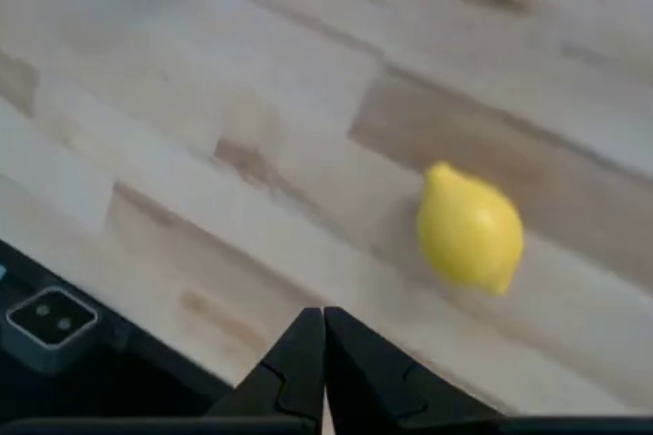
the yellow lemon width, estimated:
1.8 in.
